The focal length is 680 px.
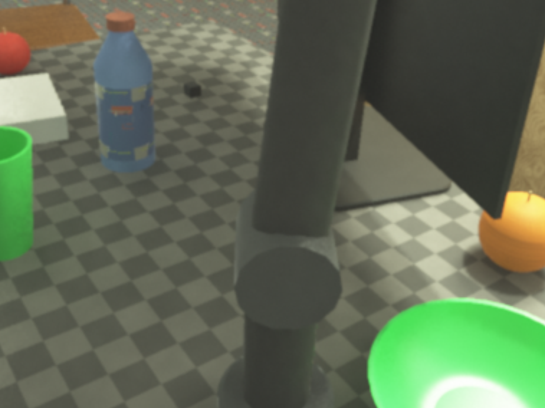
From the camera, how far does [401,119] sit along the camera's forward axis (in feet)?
2.31

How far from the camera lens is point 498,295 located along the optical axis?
642 mm

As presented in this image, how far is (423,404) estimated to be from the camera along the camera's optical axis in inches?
20.86

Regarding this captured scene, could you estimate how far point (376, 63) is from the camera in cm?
73.4

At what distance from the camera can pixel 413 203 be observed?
761 millimetres

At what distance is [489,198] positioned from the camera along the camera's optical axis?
1.927ft

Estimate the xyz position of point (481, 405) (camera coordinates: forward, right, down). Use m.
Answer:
(0.532, 0.157, 0.150)

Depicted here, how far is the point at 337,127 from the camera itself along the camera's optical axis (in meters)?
0.36

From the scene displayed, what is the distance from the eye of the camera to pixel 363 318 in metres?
0.61

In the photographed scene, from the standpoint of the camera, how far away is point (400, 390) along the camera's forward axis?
20.78 inches

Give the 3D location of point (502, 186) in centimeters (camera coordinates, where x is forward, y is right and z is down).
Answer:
(56.8, 19.1, -1.6)
